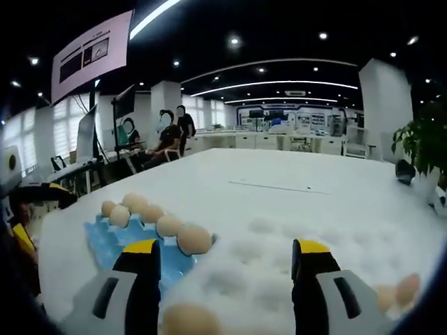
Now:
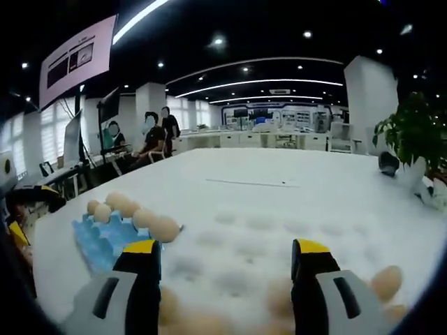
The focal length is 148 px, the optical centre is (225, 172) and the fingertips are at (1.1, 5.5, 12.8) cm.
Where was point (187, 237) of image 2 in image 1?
[217, 246]
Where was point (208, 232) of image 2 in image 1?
[232, 238]
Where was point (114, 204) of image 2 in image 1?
[132, 207]
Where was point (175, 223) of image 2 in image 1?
[206, 232]
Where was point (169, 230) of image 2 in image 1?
[200, 240]
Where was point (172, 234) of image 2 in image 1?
[205, 244]
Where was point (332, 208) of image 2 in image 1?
[354, 215]
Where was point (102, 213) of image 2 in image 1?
[119, 217]
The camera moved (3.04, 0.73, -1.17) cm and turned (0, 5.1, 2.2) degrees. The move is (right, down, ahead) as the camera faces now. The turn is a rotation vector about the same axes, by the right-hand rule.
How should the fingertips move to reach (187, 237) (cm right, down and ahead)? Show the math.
Same point in image 1: (217, 246)
Lens distortion: too large to triangulate
Estimated depth ≈ 17.5 cm
Right of the camera ≈ -5.0 cm
Down from the camera ≈ 8.4 cm
Offset = (right, down, depth) - fingertips = (-5.0, 8.4, 17.5) - (1.1, 5.5, 12.8) = (-6.1, 2.9, 4.7) cm
Between the fingers? no
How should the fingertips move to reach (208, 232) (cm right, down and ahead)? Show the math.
Same point in image 1: (232, 238)
Lens distortion: too large to triangulate
Estimated depth ≈ 19.1 cm
Right of the camera ≈ -2.4 cm
Down from the camera ≈ 8.1 cm
Offset = (right, down, depth) - fingertips = (-2.4, 8.1, 19.1) - (1.1, 5.5, 12.8) = (-3.5, 2.6, 6.3) cm
Between the fingers? no
